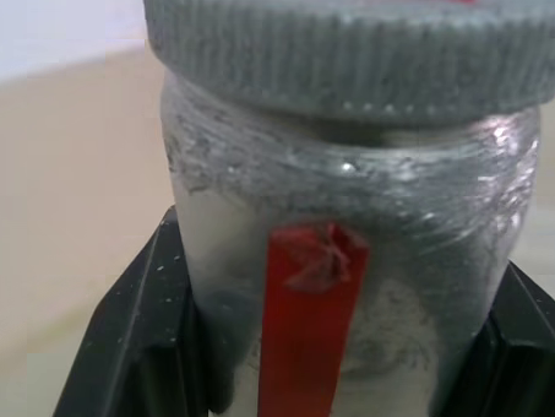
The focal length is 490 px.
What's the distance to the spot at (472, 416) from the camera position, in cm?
approximately 6.9 centimeters
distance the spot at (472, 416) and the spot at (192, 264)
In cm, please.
approximately 4.4 centimeters
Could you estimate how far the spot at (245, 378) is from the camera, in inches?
approximately 2.5 inches
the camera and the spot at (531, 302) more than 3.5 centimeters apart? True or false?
true
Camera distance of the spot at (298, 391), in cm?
approximately 6.3 centimeters
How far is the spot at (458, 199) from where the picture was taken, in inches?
approximately 2.1 inches
